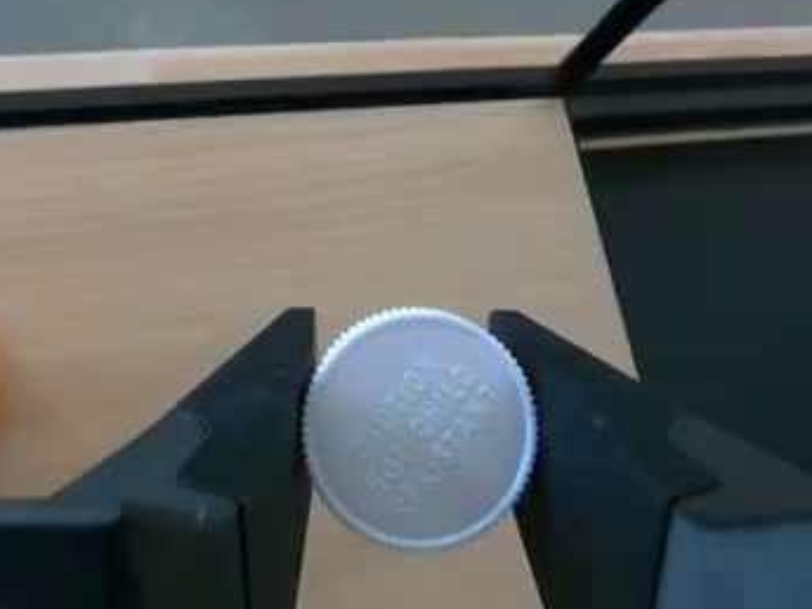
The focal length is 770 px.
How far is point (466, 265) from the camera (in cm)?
19.0
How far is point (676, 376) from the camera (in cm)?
24.2
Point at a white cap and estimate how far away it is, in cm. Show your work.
Pixel: (418, 418)
Opposite edges: (420, 310), (420, 548)
Span in the image = 548 - 310 = 238 px
Physical span ≈ 2.5 cm
Depth = focal length · physical span / span in the image = 770 · 2.5 / 238 = 8.1 cm
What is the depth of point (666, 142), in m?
0.271
